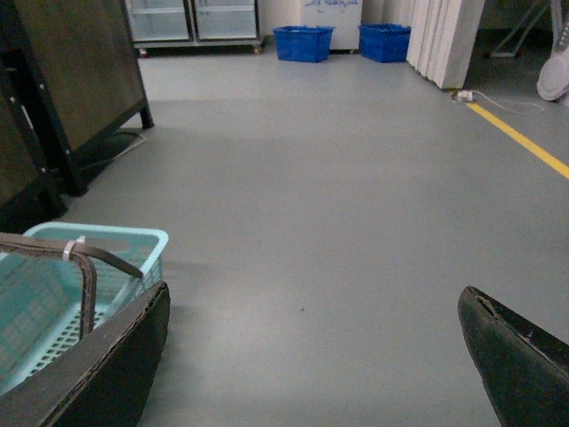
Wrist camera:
estimated depth of the surface at column 65, row 163:
116.0cm
the surface at column 149, row 365 to the surface at column 65, row 163 straight line:
129.5cm
depth reading for the surface at column 95, row 396:
6.7cm
the surface at column 149, row 365 depth estimate:
8.7cm
depth excess of the surface at column 207, row 414 over the surface at column 111, row 327:
52.2cm
depth to the surface at column 4, row 100:
92.5cm
Distance (the surface at column 207, row 414, the surface at column 95, row 396):
61.8cm
